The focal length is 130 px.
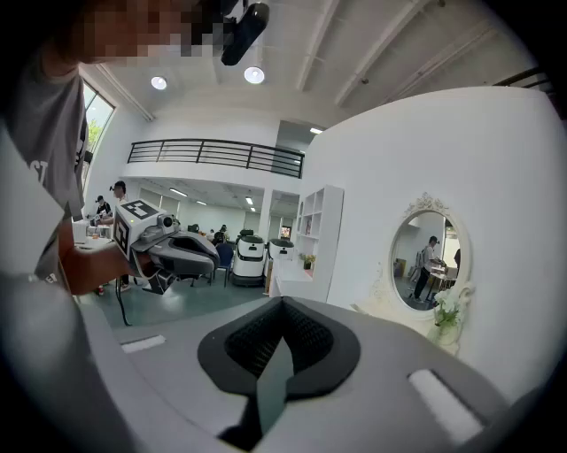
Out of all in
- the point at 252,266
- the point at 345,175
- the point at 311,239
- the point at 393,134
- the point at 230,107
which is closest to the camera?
the point at 393,134

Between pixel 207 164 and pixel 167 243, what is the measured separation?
4.05 meters

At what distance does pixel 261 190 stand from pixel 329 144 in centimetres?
213.8

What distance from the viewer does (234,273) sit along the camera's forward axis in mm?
2645

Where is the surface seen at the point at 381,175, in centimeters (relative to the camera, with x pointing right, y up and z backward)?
(87.2, 47.6, -100.6)

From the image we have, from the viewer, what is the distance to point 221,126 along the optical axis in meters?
3.39

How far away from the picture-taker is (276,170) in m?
3.81

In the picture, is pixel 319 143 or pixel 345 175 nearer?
pixel 345 175

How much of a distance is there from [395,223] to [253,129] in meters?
4.60

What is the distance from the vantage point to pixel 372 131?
111.1cm

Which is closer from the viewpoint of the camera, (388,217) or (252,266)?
(388,217)

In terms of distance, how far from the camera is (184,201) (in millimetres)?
5723

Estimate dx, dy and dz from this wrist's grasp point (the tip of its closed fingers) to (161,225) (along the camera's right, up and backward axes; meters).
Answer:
(-0.211, 0.059, -0.083)

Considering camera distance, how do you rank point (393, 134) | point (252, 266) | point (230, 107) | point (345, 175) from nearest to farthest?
point (393, 134)
point (345, 175)
point (252, 266)
point (230, 107)

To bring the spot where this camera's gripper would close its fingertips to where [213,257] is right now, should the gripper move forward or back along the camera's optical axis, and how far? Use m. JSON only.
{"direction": "forward", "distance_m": 0.087}

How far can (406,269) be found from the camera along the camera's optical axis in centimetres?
69.9

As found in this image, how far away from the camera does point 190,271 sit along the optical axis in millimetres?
174

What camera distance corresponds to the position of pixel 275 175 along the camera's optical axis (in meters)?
3.64

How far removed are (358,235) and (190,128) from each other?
5230 millimetres

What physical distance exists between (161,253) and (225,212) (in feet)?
21.62

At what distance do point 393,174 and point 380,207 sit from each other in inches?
11.63

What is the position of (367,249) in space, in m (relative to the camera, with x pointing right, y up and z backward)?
(0.740, -0.184, -1.080)

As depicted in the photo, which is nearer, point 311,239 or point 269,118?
point 311,239

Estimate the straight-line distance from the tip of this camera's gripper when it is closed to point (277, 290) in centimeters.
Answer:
178.0

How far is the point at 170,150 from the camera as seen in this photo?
2920mm

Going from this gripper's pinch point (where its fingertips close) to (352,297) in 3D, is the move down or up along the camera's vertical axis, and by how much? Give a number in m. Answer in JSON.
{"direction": "down", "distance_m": 0.608}

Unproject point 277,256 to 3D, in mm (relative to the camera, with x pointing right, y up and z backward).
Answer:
(-135, -578, -2758)
